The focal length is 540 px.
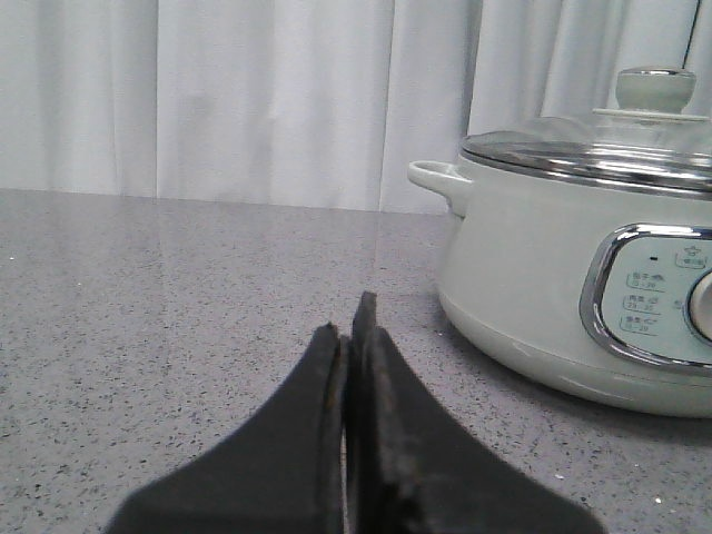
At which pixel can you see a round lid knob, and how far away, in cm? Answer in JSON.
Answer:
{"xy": [656, 90], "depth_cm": 35.0}

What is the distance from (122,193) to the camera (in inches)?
31.09

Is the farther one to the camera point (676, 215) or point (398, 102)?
point (398, 102)

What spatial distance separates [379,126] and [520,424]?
0.539 metres

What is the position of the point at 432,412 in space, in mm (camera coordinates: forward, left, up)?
(84, -12, -26)

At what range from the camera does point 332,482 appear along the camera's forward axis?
0.241ft

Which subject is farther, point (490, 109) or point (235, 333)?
point (490, 109)

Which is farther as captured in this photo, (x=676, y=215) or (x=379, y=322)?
(x=379, y=322)

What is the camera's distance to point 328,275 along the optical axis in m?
0.520

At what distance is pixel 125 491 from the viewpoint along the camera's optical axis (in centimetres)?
23.8

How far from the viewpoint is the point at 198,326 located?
39.7 cm

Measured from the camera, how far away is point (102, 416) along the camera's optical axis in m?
0.288

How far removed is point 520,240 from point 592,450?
0.115m

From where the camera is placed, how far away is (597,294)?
285 mm

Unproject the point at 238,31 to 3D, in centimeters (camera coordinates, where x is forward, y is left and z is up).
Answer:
(72.8, 15.7, 27.9)

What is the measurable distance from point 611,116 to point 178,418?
320mm

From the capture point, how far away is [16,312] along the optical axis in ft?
1.332

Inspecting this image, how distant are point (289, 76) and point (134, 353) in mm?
501
